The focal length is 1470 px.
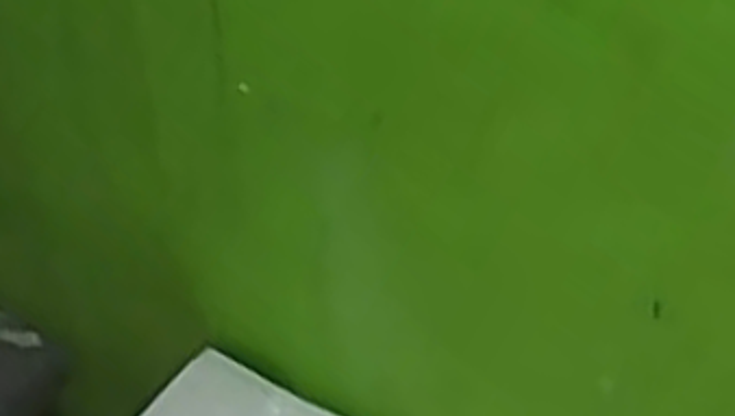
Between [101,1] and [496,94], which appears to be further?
[101,1]

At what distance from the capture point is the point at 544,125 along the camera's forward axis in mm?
629

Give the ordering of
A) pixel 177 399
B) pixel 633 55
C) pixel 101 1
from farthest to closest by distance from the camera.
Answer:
pixel 177 399, pixel 101 1, pixel 633 55

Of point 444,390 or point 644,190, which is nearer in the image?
point 644,190

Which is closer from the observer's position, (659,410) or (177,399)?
(659,410)

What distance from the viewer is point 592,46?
0.594 meters

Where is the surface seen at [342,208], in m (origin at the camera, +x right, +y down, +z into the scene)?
(-0.013, 0.000, 0.748)

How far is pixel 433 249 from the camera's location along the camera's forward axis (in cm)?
72.4

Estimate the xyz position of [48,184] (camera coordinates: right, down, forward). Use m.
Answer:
(-0.200, -0.015, 0.917)

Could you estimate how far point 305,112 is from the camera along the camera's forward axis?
0.715m

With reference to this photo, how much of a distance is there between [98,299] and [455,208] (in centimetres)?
31.5

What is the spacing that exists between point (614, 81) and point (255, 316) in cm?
31.4

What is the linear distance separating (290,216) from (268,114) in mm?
68

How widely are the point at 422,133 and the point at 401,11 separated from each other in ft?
0.214

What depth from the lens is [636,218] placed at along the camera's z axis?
63.3cm

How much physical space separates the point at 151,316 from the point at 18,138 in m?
0.140

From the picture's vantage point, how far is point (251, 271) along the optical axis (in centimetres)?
82.0

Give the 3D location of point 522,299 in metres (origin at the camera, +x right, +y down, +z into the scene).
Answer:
(0.074, 0.044, 0.710)

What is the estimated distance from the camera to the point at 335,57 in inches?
26.75

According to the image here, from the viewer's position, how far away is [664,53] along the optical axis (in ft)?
1.899

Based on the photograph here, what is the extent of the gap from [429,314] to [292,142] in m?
0.116

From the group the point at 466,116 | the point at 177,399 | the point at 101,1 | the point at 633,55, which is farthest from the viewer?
the point at 177,399

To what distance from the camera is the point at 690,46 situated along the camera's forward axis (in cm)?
57.2
